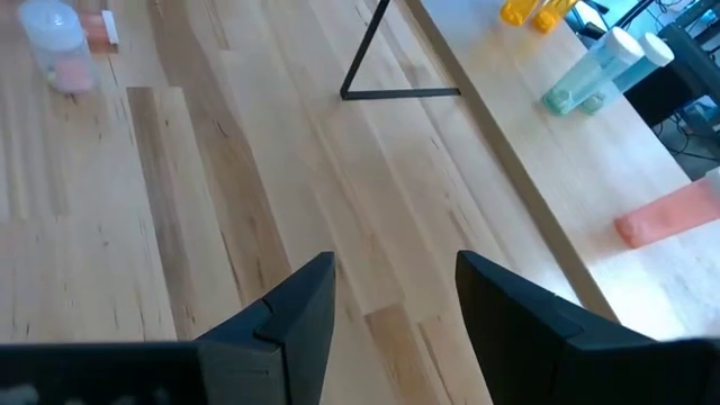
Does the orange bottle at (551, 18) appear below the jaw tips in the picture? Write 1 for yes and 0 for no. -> 0
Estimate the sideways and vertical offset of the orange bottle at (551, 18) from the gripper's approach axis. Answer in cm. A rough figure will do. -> 16cm to the right / 10cm up
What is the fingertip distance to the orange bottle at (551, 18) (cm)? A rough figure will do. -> ~34cm
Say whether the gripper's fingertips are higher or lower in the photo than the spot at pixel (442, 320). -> higher
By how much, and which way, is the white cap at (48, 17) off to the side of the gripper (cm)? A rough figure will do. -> 23cm to the left
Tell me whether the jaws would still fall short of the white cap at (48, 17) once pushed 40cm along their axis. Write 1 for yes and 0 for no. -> 0
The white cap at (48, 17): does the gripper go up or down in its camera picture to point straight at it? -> up
